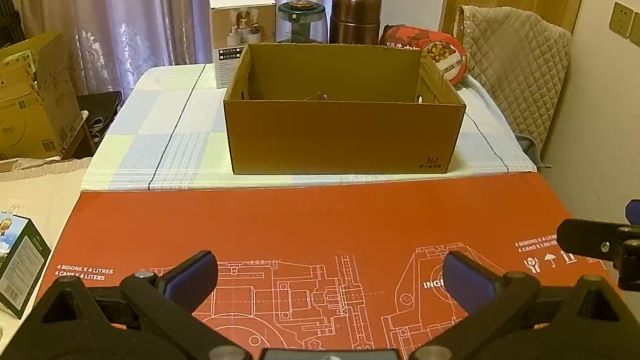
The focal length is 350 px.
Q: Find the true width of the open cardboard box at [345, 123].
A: about 0.328 m
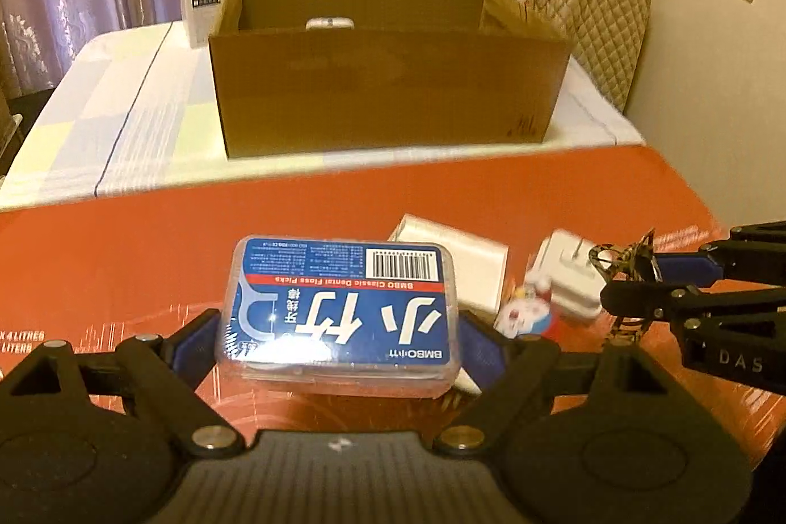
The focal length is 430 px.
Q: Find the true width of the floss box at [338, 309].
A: about 0.055 m
